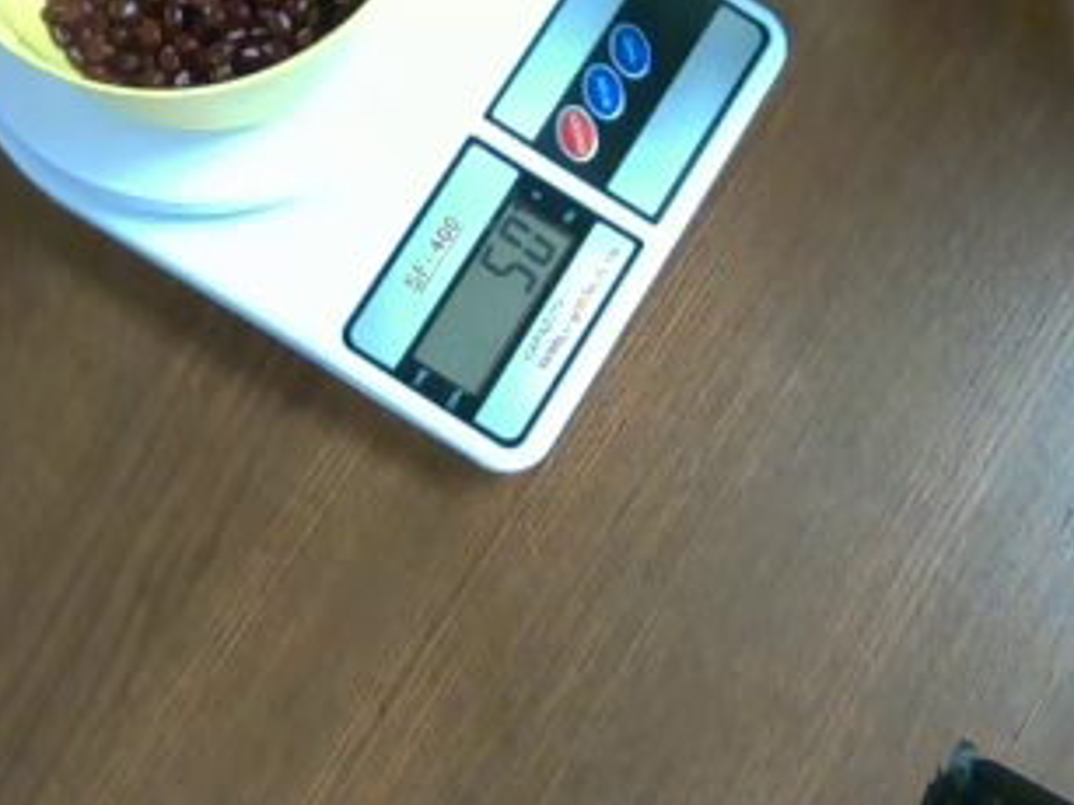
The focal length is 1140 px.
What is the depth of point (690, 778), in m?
0.29
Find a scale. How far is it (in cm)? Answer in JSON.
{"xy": [432, 229], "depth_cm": 30.5}
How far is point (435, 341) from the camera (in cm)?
30.1
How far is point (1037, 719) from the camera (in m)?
0.29
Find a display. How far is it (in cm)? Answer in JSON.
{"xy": [502, 285], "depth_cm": 30.5}
